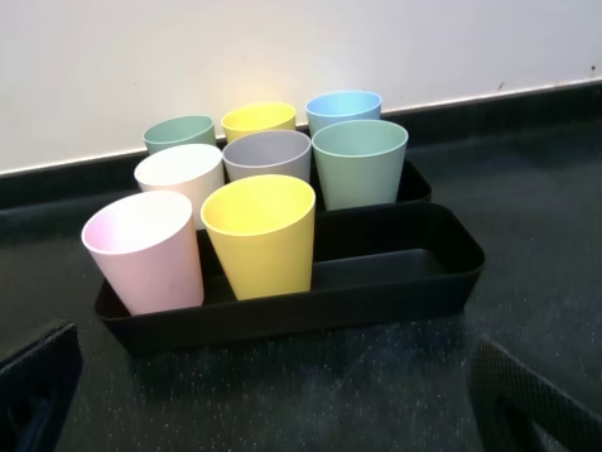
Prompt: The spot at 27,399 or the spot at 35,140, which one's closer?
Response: The spot at 27,399

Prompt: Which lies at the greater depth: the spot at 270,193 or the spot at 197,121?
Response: The spot at 197,121

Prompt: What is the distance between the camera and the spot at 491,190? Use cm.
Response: Approximately 41.7 centimeters

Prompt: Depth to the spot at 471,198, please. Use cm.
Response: Approximately 40.6 centimeters

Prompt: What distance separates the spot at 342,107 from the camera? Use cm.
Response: Approximately 42.6 centimeters

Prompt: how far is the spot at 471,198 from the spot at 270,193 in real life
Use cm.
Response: Approximately 20.7 centimeters

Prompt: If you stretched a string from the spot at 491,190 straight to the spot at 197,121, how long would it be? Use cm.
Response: Approximately 31.4 centimeters

